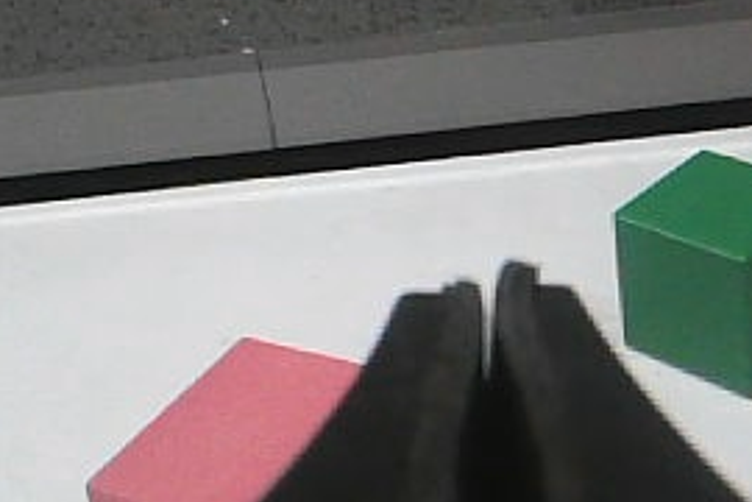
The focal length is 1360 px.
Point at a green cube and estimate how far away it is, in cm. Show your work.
Pixel: (725, 241)
Edges: (725, 157), (725, 386)
Size in pixels = 386 - 157 = 229 px
True size ≈ 7.0 cm
Depth = focal length * true size / size in pixels = 1360 * 7.0 / 229 = 41.6 cm
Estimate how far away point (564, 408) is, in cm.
9.6
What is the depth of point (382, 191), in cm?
54.3
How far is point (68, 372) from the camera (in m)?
0.46
